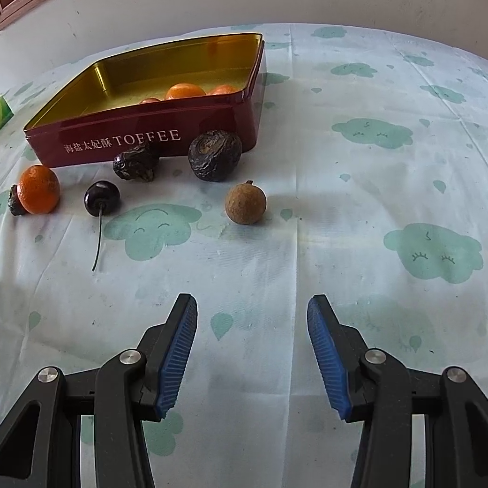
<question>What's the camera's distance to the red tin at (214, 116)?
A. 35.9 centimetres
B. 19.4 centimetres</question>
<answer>B. 19.4 centimetres</answer>
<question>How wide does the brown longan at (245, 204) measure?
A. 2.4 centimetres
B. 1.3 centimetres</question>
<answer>A. 2.4 centimetres</answer>
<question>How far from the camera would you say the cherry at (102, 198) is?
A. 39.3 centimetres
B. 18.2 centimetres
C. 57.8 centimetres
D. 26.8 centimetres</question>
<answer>B. 18.2 centimetres</answer>
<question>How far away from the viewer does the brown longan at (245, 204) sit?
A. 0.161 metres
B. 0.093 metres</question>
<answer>A. 0.161 metres</answer>
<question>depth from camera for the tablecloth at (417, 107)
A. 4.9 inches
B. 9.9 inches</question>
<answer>B. 9.9 inches</answer>
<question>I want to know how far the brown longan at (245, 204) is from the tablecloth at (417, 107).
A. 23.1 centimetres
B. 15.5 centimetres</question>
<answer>A. 23.1 centimetres</answer>
